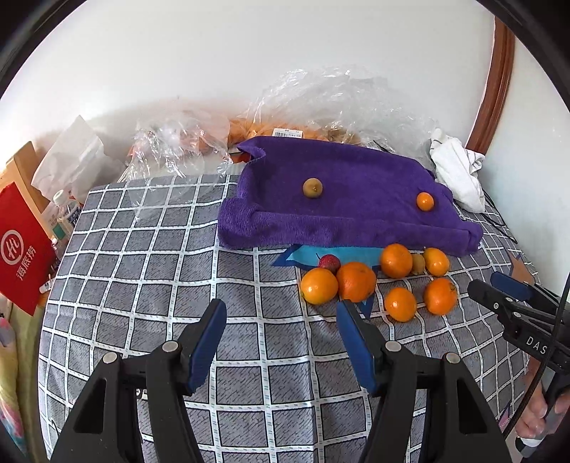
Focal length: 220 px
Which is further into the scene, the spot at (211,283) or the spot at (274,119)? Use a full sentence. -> Out of the spot at (211,283) and the spot at (274,119), the one further from the camera is the spot at (274,119).
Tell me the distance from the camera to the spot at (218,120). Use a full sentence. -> The distance between the lens and the spot at (218,120) is 0.344m.
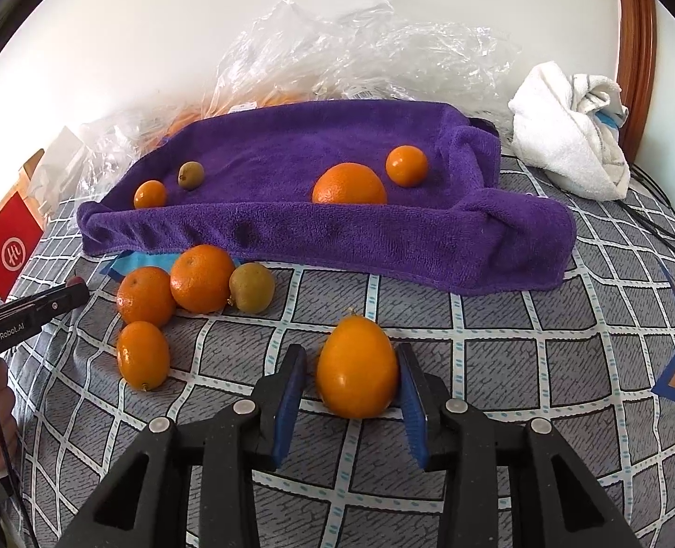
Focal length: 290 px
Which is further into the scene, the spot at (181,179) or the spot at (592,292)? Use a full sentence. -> Out of the spot at (181,179) and the spot at (592,292), the one further from the camera is the spot at (181,179).
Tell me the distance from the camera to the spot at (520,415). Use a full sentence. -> The distance between the lens and the spot at (520,415) is 0.093m.
